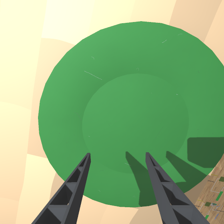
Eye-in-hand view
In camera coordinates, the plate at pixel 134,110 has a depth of 20.0 cm.
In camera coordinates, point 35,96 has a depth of 19.6 cm.
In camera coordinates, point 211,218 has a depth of 116.9 cm.
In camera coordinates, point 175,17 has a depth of 17.3 cm.
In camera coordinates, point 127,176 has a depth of 22.8 cm.
